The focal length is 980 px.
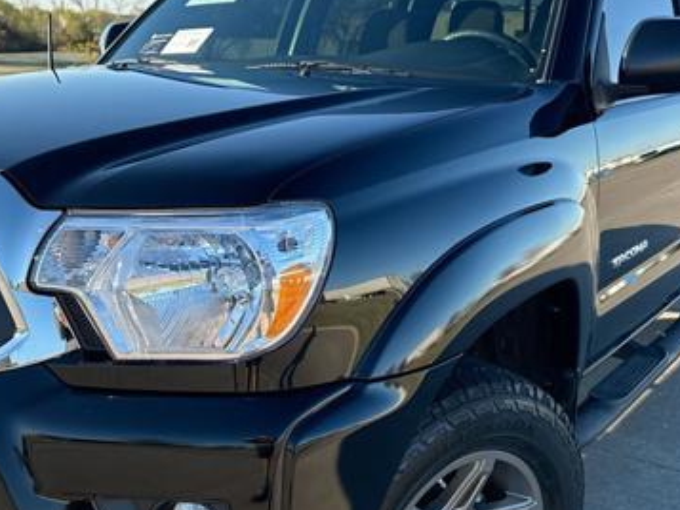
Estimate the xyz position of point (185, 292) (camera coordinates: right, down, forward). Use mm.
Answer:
(-271, 65, 1700)

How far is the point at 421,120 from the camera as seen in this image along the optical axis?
2.16 m

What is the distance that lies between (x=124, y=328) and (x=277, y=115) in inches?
27.8

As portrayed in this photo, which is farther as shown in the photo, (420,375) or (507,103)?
(507,103)

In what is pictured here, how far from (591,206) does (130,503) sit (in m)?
1.49

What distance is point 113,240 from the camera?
5.60 ft

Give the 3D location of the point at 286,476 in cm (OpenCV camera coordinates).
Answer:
(-9, 38, 166)

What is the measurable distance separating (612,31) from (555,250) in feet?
3.29

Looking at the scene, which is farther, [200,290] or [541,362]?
[541,362]

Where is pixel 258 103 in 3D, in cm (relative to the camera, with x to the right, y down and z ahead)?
(-19, -35, 228)

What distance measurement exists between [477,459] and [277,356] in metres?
0.67

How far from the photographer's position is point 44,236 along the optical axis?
1.71m

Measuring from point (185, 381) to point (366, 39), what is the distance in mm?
1714

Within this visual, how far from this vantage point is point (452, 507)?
7.34 feet

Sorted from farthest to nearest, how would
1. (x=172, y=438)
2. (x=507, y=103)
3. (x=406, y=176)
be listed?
(x=507, y=103) → (x=406, y=176) → (x=172, y=438)

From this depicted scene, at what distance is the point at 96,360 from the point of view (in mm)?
1696

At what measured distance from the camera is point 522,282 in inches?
86.8

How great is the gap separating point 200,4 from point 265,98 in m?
1.44

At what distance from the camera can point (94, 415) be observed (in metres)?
1.66

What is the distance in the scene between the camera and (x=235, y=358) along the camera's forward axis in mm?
1687

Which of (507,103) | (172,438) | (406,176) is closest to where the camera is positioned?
(172,438)

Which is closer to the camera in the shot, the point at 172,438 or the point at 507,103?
the point at 172,438

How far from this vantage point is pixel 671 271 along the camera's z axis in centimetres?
367
